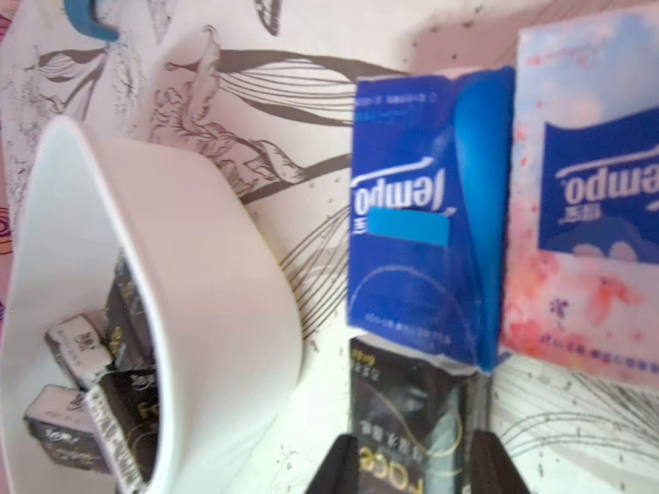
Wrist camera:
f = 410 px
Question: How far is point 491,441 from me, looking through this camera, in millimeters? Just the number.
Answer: 85

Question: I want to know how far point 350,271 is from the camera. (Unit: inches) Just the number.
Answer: 5.1

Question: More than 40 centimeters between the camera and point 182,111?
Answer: no

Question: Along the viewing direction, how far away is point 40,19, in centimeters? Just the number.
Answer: 45.1

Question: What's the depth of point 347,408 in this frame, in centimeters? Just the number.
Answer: 18.0

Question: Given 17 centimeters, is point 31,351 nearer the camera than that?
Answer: no

